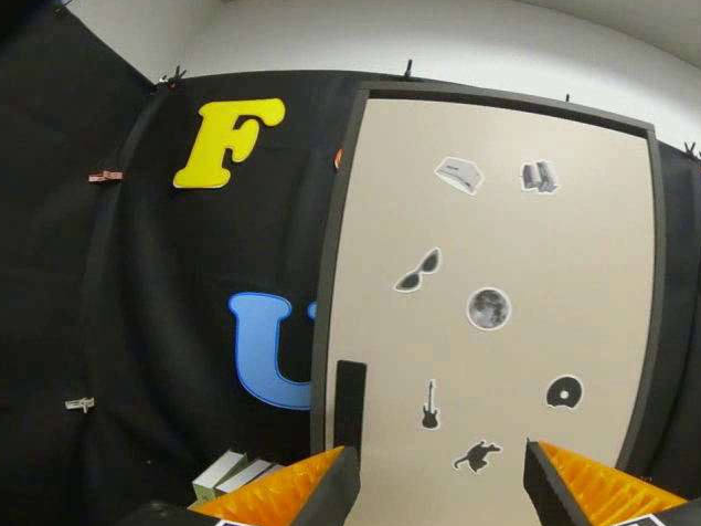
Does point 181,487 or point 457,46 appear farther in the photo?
point 457,46

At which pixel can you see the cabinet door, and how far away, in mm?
(498, 248), 338 mm

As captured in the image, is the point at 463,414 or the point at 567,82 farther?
the point at 567,82

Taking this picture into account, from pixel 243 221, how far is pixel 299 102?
1.379ft

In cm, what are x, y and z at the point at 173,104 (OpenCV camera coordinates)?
(-63.2, -60.7, 99.9)

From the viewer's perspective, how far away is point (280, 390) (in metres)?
0.796

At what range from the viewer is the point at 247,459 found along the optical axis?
2.078 ft

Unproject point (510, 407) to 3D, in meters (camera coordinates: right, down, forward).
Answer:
(0.156, 0.168, 0.312)

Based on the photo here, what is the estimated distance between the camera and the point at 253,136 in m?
0.940

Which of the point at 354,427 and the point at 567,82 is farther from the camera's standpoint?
the point at 567,82

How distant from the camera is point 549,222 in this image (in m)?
0.330

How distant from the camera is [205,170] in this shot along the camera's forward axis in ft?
3.085

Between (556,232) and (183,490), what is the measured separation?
1.114 metres

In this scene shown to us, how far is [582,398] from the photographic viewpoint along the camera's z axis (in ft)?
0.960

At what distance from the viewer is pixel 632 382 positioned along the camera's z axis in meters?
0.279

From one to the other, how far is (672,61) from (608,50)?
1.477ft

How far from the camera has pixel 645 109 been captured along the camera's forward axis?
3.181 feet

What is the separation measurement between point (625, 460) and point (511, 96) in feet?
1.701
